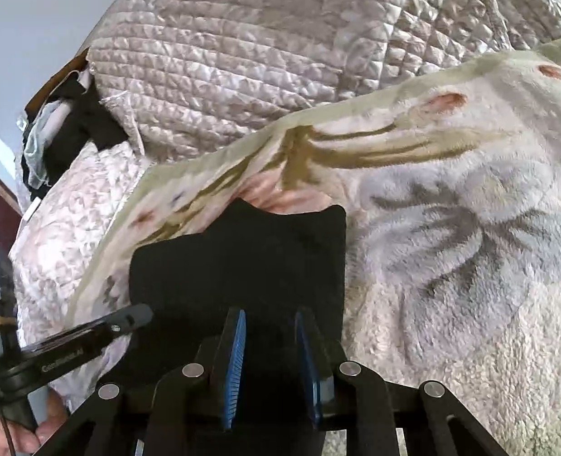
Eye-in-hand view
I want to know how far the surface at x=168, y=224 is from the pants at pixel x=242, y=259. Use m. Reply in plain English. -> The surface at x=168, y=224 and the pants at pixel x=242, y=259 are 0.235 m apart.
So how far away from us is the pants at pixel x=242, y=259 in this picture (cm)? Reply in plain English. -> The distance between the lens and the pants at pixel x=242, y=259 is 21.3 cm.
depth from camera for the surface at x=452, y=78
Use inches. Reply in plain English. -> Measured from the camera, the surface at x=452, y=78 is 11.1 in away.
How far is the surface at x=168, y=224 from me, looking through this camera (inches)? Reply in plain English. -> In this image, the depth of the surface at x=168, y=224 is roughly 15.7 in.
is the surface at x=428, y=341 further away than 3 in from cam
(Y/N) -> Y
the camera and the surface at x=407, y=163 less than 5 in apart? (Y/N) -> N
